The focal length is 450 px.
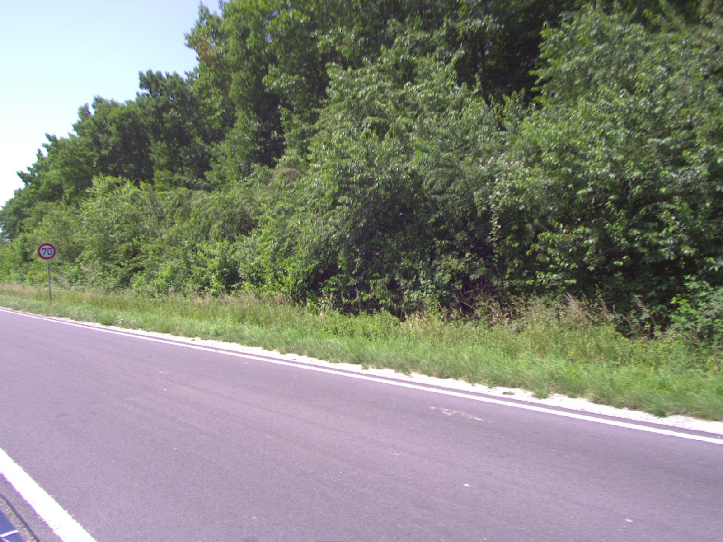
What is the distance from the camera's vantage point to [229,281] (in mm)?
17379

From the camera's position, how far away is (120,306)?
16.4 m

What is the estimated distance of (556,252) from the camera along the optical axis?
31.8ft

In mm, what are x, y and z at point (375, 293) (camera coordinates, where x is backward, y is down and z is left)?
(-13947, 685, -399)

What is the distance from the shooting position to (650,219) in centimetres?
949

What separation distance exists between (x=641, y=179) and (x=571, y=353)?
4171 millimetres

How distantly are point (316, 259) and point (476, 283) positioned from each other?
477cm

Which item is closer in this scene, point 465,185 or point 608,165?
point 608,165

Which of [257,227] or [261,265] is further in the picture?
[257,227]

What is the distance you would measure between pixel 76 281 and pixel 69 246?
7.71 meters

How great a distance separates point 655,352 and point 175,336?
9.47 meters

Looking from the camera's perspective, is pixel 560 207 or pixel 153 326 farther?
pixel 153 326

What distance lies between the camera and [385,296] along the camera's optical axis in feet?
40.1

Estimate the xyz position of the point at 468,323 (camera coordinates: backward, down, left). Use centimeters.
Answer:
(-956, 107, -220)

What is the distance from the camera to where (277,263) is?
15519 millimetres

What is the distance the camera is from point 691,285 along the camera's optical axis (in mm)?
9125

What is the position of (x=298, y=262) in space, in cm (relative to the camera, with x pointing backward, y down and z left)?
(-1435, -26, 203)

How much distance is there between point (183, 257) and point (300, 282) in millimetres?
10333

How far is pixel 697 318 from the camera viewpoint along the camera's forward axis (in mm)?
8510

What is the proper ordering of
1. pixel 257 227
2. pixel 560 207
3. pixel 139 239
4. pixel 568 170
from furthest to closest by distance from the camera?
pixel 139 239 → pixel 257 227 → pixel 560 207 → pixel 568 170

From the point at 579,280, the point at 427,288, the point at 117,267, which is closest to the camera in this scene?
the point at 579,280

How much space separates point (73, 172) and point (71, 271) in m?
28.1

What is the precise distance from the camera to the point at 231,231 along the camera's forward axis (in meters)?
20.8
